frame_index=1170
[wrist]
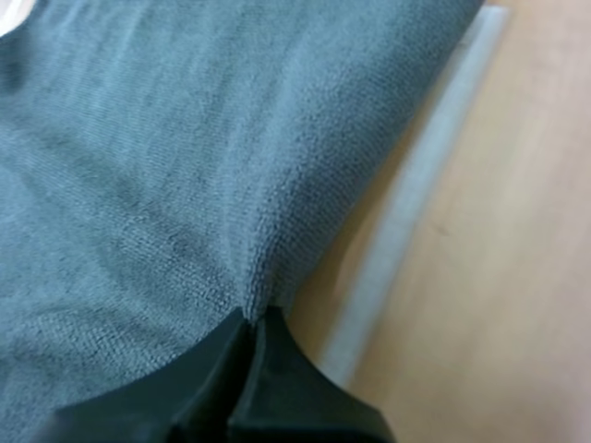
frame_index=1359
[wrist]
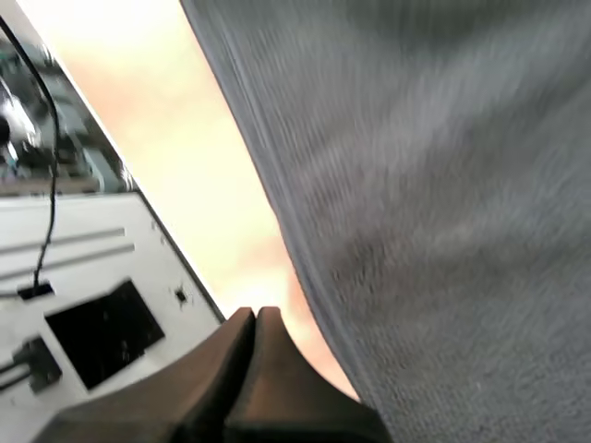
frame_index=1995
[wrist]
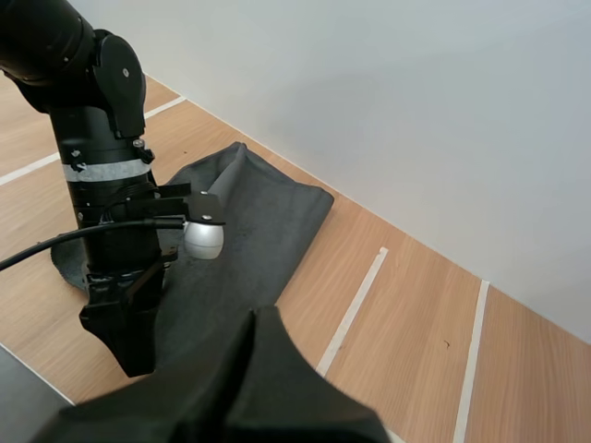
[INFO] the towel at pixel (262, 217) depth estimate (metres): 0.511
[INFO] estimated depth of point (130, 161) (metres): 0.270
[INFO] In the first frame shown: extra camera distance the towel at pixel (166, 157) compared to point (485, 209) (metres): 0.060
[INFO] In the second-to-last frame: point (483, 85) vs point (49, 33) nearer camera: point (483, 85)
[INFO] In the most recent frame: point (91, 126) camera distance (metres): 0.249
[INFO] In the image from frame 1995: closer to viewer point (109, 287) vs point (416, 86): point (109, 287)
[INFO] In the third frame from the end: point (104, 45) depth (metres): 0.232
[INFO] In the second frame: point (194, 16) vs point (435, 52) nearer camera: point (435, 52)
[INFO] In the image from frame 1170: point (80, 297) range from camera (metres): 0.168
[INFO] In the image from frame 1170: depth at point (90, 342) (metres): 0.149
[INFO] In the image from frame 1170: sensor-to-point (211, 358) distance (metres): 0.078
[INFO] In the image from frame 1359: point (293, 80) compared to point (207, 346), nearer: point (207, 346)
